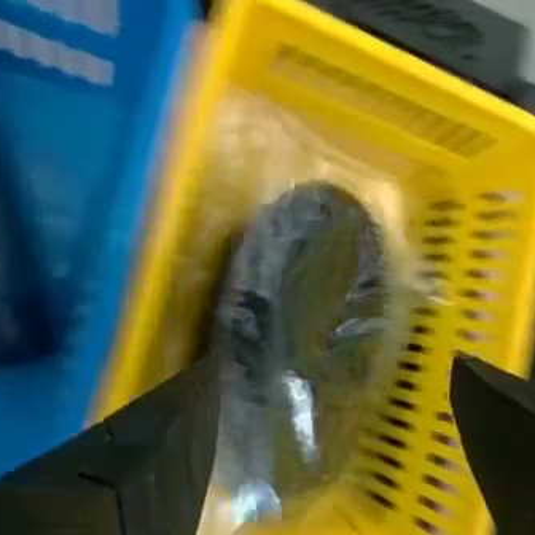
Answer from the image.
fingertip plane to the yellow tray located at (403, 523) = 1.4 inches
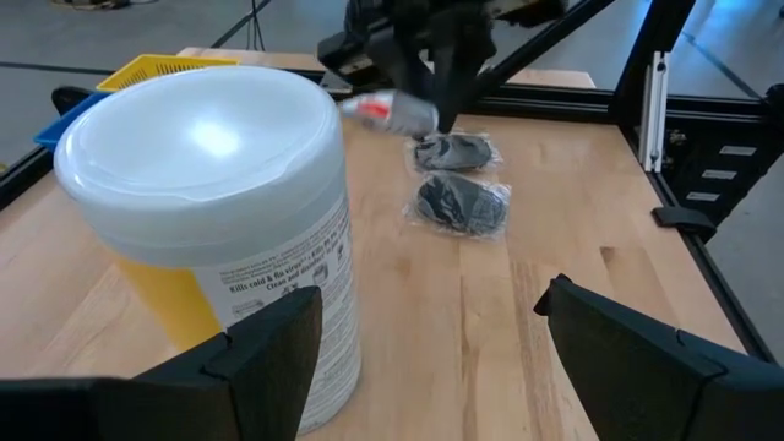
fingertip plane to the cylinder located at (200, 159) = 1.7 inches
